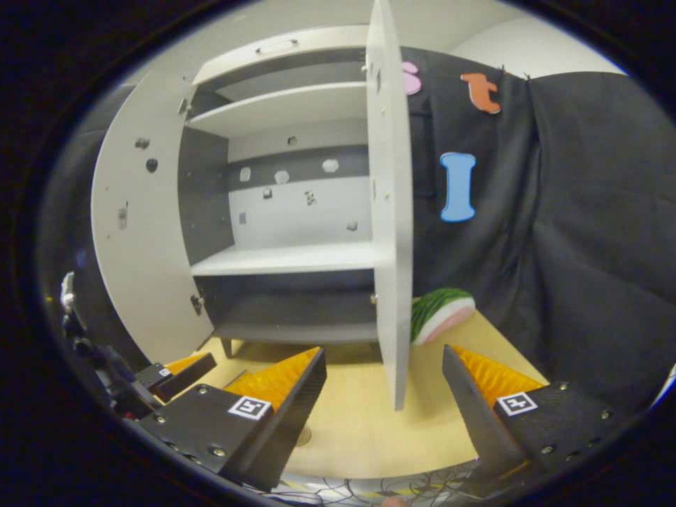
the surface at (x=233, y=182) camera depth: 68.3 centimeters
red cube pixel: not in view
pixel of the toy watermelon slice: (x=440, y=313)
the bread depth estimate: bread not found
range to the surface at (x=295, y=186): 67.7 centimeters
